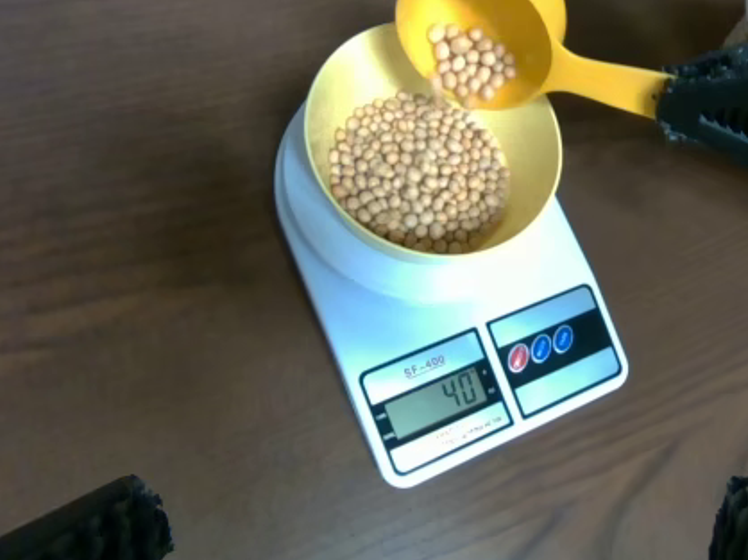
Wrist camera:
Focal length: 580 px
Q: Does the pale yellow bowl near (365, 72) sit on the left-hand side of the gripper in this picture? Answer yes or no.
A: yes
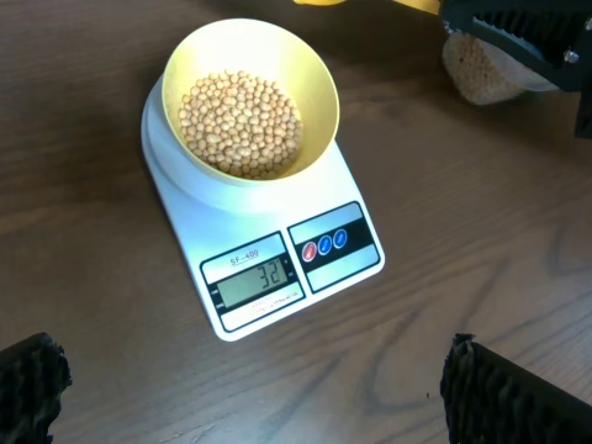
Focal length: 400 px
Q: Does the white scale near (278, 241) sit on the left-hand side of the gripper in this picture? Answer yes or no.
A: no
